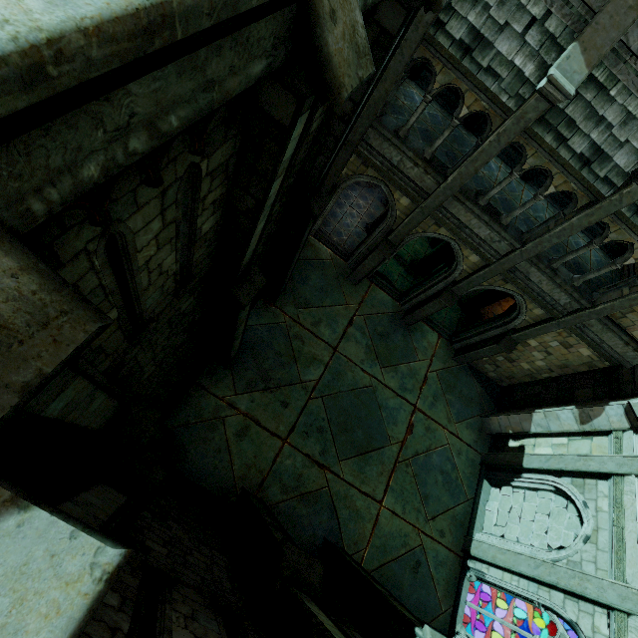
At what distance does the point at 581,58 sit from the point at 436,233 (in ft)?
17.7

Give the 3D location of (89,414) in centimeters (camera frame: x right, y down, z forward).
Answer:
(-250, 103, 346)

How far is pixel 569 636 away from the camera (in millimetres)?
8648

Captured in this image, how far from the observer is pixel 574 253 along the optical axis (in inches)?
384

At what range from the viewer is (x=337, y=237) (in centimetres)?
1538

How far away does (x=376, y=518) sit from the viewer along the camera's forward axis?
11273 millimetres

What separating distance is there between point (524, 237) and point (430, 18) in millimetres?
6475

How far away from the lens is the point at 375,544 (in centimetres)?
1096

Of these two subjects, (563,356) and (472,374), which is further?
(472,374)

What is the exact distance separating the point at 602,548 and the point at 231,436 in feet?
37.0

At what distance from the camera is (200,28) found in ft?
4.85

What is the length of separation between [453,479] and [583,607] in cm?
491

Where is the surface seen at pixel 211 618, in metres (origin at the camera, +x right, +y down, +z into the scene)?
(-1.20, 3.35, 3.56)

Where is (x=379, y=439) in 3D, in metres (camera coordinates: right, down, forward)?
(2.34, 4.66, 12.38)

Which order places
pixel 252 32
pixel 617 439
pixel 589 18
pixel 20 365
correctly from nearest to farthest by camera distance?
pixel 20 365 → pixel 252 32 → pixel 589 18 → pixel 617 439

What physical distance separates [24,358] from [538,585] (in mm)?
13970

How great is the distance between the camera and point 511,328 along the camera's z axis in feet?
42.3

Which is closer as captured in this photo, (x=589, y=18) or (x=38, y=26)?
(x=38, y=26)

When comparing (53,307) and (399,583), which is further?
(399,583)

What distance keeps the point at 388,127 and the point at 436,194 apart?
8.07 ft

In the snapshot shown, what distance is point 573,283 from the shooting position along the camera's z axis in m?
10.4

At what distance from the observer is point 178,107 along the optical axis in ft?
6.36

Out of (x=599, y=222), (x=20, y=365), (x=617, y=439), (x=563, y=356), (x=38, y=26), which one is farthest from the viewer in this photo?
(x=599, y=222)
